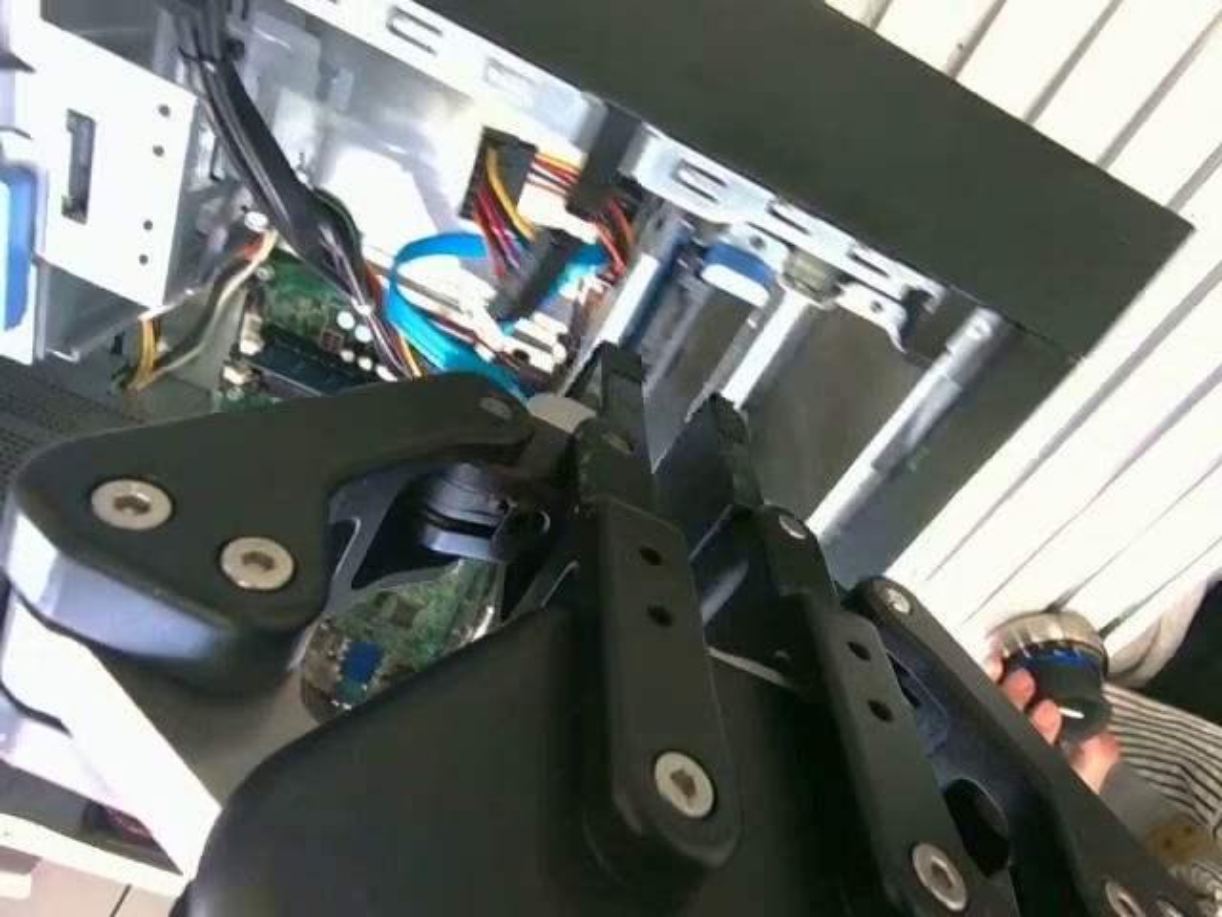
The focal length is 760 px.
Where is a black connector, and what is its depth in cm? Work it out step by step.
Location: (548, 256)
Edge pixels: (507, 320), (566, 231)
Span in pixels = √((566 − 507)² + (320 − 231)²) = 107 px
True span ≈ 2.4 cm
Distance = focal length × true span ÷ span in pixels = 760 × 2.4 ÷ 107 = 17.0 cm
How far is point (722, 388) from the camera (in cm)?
21.6
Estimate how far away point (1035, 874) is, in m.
0.086
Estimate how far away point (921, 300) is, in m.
0.188
